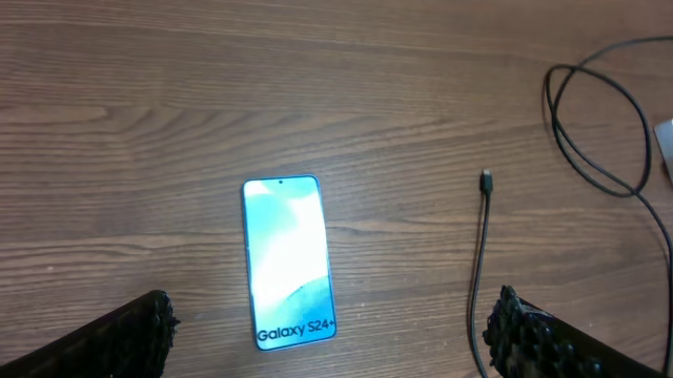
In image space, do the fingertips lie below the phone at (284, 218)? Yes.
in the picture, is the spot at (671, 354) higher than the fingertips No.
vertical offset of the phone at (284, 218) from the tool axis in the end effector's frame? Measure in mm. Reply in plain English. You'd move 99 millimetres down.
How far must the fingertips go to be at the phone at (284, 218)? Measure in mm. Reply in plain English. That's about 242 millimetres.
